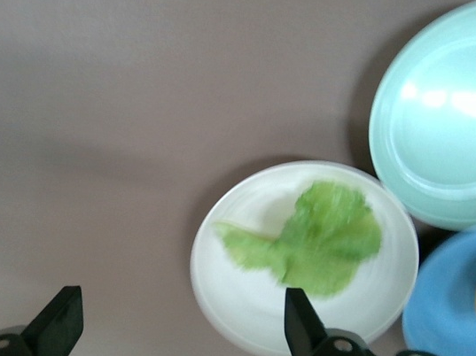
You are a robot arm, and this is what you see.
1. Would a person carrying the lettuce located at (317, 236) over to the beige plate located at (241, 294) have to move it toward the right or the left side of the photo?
left
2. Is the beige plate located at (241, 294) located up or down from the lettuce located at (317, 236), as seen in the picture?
down
